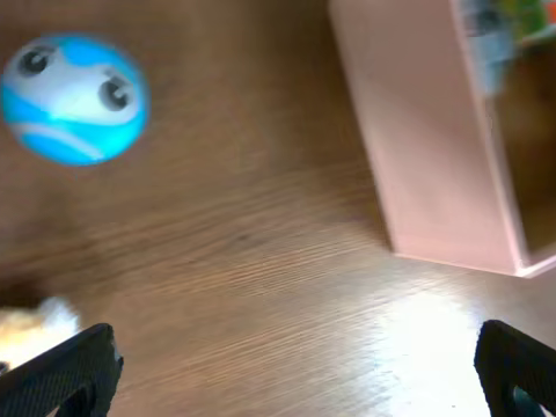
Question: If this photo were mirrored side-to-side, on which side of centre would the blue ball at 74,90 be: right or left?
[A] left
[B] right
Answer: B

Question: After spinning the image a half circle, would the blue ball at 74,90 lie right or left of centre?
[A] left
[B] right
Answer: B

